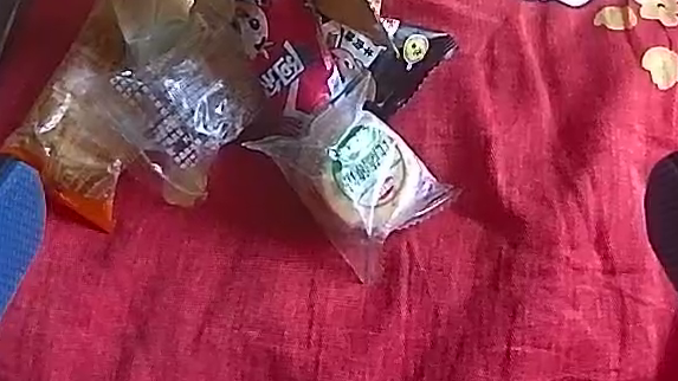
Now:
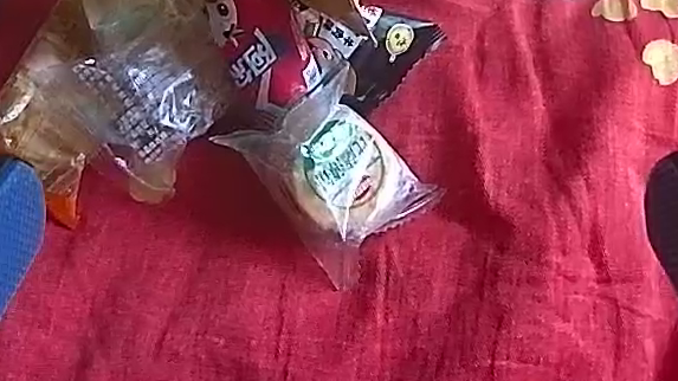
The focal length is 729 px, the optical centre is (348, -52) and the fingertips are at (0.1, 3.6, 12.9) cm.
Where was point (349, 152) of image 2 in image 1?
[373, 155]
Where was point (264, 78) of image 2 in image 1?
[292, 87]
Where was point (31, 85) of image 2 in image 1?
[68, 97]
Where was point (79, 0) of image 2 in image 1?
[113, 15]
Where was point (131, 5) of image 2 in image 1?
[164, 19]
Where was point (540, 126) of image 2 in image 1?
[547, 129]
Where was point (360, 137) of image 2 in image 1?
[383, 141]
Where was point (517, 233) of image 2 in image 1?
[529, 229]
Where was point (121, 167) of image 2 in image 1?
[156, 172]
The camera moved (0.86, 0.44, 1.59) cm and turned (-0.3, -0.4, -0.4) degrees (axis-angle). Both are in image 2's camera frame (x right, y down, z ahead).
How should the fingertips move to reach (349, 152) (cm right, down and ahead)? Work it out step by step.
Match in image 1: (373, 155)
Lens distortion: small
With the camera's turn undone = (373, 155) rotated by (0.3, 0.4, 0.4) degrees = (377, 151)
Shift in x = 377 - 349 = 28 px
Pixels from centre = 377 - 348 = 29 px
Depth = (focal length * move right - pixels from centre * move ahead) / shift = (729 * 0.86 - 29 * 1.59) / 28 = (626.94 - 46.11) / 28 = 580.83 / 28 = 20.7 cm
Right of the camera: about 0.0 cm
Down from the camera: about 6.0 cm
Offset = (right, down, depth) - fingertips = (0.0, 6.0, 20.7) - (0.1, 3.6, 12.9) = (-0.1, 2.4, 7.8) cm
Between the fingers? no
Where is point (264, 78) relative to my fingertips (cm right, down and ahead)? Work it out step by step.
Match in image 1: (292, 87)
Lens distortion: small
With the camera's turn undone = (292, 87) rotated by (0.3, 0.4, 0.4) degrees = (296, 83)
Shift in x = 296 - 264 = 32 px
Pixels from centre = 296 - 348 = -52 px
Depth = (focal length * move right - pixels from centre * move ahead) / shift = (729 * 0.86 - (-52) * 1.59) / 32 = (626.94 - (-82.68)) / 32 = 709.62 / 32 = 22.2 cm
Right of the camera = (x - centre x) * depth / focal length = (264 - 348) * 22.2 / 729 = -2.6 cm
Down from the camera = (y - centre y) * depth / focal length = (78 - (-52)) * 22.2 / 729 = 4.0 cm
Offset = (right, down, depth) - fingertips = (-2.6, 4.0, 22.2) - (0.1, 3.6, 12.9) = (-2.7, 0.4, 9.3) cm
Between the fingers? no
